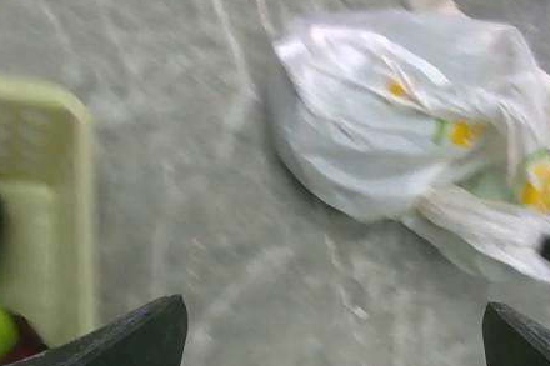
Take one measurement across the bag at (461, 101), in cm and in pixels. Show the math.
Physical size ≈ 14.9 cm
Endpoints: (404, 224), (499, 23)
Size in pixels = √((499 - 404)² + (224 - 23)²) = 222 px
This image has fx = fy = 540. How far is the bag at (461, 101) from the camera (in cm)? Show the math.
Depth = focal length × physical size / size in pixels = 540 × 14.9 / 222 = 36.2 cm
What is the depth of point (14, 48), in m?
0.33
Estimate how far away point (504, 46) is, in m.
0.35
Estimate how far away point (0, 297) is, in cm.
27.9
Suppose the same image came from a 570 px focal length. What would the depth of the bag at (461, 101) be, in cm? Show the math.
Depth = focal length × physical size / size in pixels = 570 × 14.9 / 222 = 38.3 cm
